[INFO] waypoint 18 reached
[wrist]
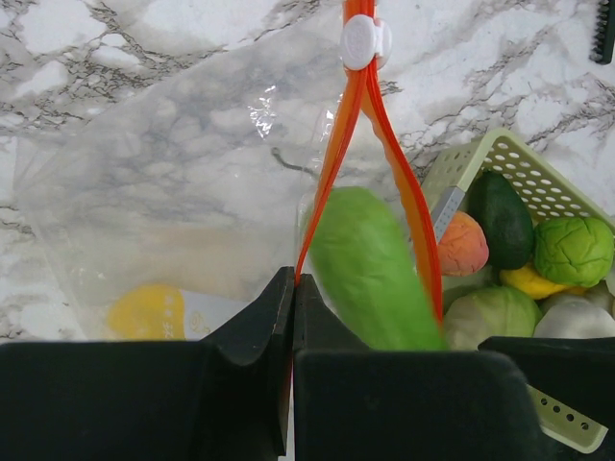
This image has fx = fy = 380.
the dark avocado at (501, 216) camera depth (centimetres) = 35.2
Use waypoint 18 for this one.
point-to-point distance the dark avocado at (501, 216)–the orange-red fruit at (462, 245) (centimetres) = 5.9
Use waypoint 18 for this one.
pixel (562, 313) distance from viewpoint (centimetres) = 33.7
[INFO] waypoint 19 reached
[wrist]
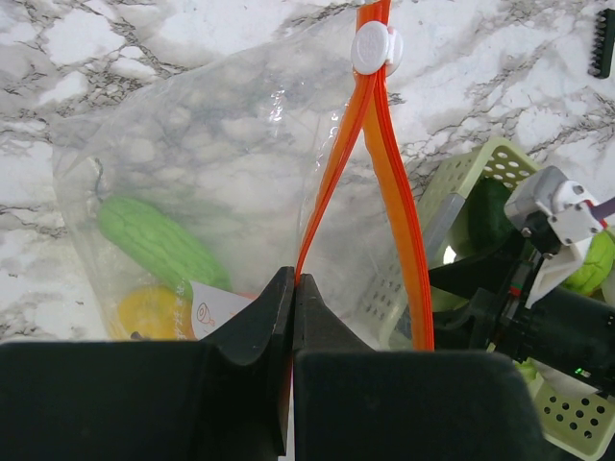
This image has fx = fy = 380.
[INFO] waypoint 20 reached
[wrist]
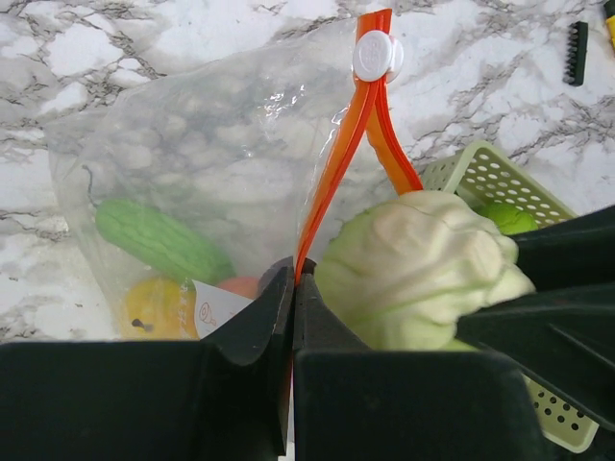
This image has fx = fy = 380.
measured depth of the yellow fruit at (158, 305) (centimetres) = 32.1
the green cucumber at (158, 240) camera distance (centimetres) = 31.7
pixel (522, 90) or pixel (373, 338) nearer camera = pixel (373, 338)
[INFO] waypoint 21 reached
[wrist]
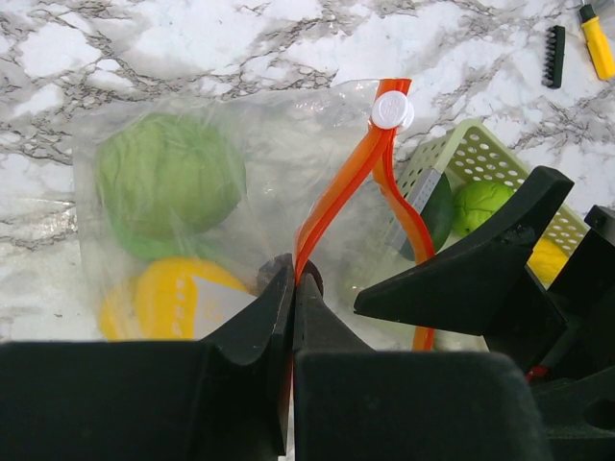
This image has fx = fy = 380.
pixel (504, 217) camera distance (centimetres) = 18.6
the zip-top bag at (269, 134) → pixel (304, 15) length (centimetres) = 12.7
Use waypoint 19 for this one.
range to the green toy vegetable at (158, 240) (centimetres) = 28.0
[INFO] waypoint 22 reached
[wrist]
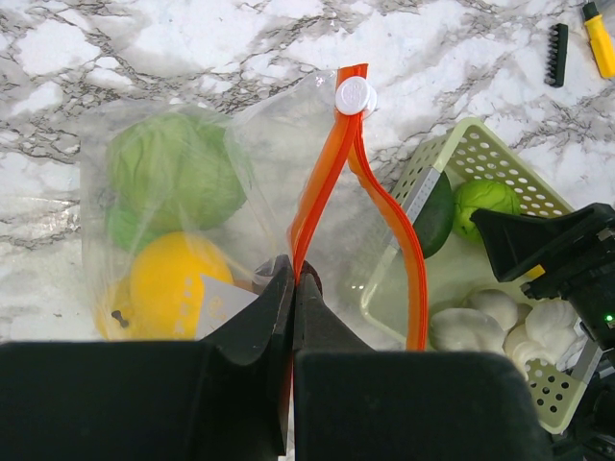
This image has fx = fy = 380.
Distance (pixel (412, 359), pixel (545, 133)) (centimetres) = 55.4
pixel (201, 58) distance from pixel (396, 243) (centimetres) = 24.1
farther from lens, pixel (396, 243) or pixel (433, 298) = pixel (433, 298)
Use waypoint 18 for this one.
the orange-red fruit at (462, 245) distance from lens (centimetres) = 32.9
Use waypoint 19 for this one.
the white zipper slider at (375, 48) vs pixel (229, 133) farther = pixel (229, 133)
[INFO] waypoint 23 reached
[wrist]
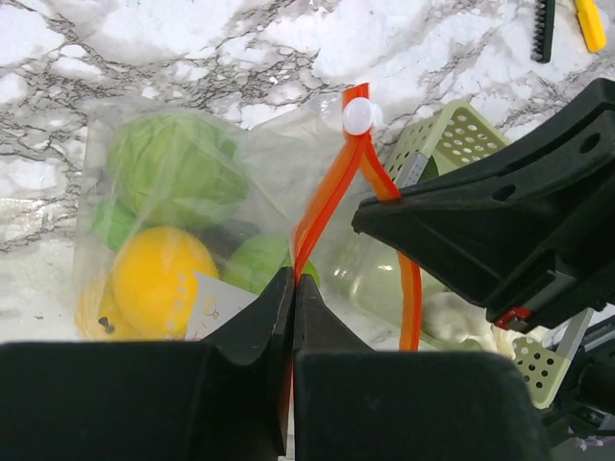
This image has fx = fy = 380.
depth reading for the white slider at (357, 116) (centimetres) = 15.3
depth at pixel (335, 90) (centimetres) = 37.7
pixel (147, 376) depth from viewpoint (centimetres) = 3.1
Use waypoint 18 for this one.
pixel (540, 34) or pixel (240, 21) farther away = pixel (540, 34)
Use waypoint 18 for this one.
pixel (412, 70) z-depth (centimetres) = 36.9
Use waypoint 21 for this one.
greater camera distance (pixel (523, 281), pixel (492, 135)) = pixel (492, 135)
